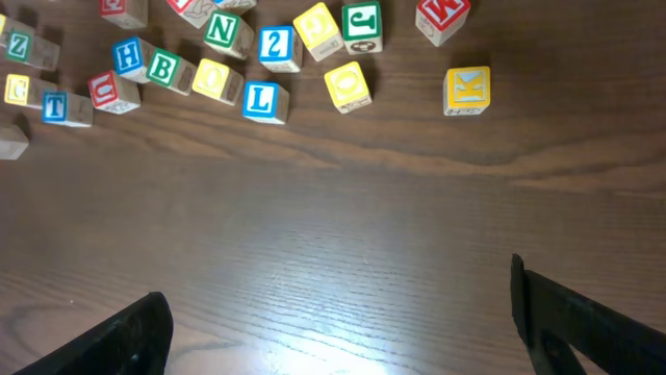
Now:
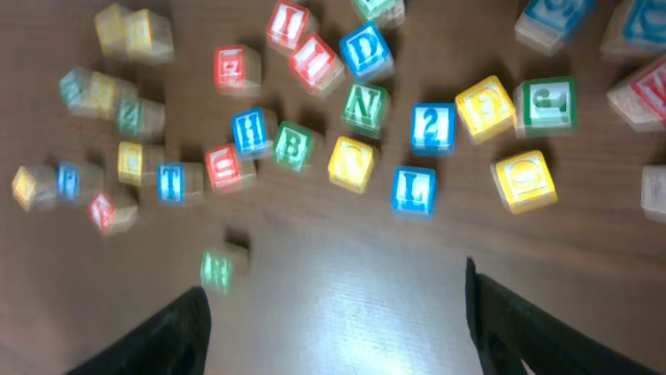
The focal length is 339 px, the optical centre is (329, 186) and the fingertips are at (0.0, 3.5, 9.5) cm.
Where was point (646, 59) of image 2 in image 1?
out of view
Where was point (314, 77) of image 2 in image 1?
[183, 9]
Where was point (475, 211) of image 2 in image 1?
[320, 126]
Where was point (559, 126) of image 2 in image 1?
[371, 40]
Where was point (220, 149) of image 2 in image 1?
[101, 76]
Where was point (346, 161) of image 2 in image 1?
[208, 80]
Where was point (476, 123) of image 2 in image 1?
[309, 41]
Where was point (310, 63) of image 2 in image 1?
out of view
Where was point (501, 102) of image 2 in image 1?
[327, 23]
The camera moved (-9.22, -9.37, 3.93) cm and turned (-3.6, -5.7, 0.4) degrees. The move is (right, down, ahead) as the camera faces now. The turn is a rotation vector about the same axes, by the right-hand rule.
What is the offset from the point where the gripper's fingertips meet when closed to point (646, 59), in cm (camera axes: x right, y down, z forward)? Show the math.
In image 1: out of view, so can't triangulate
Estimated depth ≈ 21.7 cm
Right of the camera ≈ 20.5 cm
Down from the camera ≈ -8.2 cm
From the fingertips = (right, down, depth) - fingertips = (20.5, -8.2, 21.7) - (0.0, 3.5, 9.5) = (20.5, -11.7, 12.2) cm
Between the fingers? no
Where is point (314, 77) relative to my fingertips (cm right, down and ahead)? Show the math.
In image 1: (183, 9)
Lens distortion: small
Corrected for the turn = (183, 9) rotated by (3.6, 5.7, -0.4) degrees = (216, -11)
Shift in x = 216 - 314 = -98 px
Pixels from centre = 216 - 329 = -113 px
Depth = (focal length × move right - pixels from centre × move ahead) / shift = (339 × (-9.22) - (-113) × 3.93) / (-98) = (-3125.58 - (-444.09)) / (-98) = -2681.49 / (-98) = 27.4 cm
Right of the camera = (x - centre x) × depth / focal length = (314 - 329) × 27.4 / 339 = -1.2 cm
Down from the camera = (y - centre y) × depth / focal length = (77 - 186) × 27.4 / 339 = -8.8 cm
From the fingertips = (right, down, depth) - fingertips = (-1.2, -8.8, 27.4) - (0.0, 3.5, 9.5) = (-1.2, -12.3, 17.9) cm
Between the fingers? no
